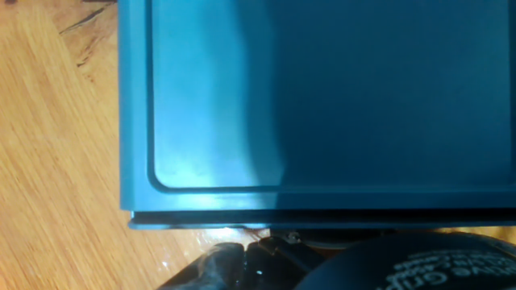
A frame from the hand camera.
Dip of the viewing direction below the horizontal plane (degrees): 89
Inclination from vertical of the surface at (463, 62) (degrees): 86
